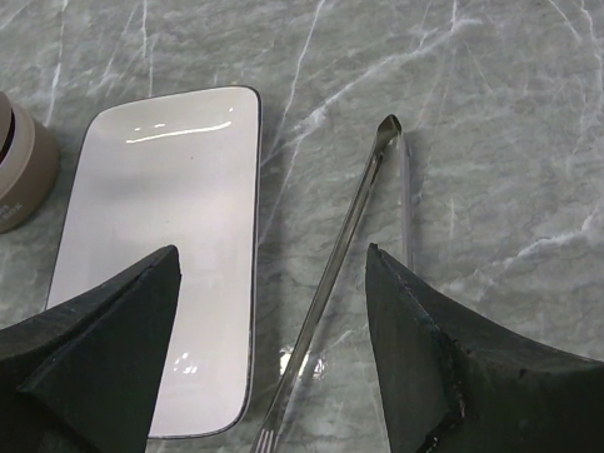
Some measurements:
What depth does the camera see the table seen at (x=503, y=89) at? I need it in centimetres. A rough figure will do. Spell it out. Thirty-six centimetres
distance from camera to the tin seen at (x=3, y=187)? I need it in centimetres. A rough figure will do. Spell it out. Thirty-eight centimetres
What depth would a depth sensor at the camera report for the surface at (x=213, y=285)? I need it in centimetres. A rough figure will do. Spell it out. Thirty-four centimetres
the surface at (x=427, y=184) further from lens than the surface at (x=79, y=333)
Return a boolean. True
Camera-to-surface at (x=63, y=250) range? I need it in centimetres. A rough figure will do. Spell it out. Thirty-six centimetres
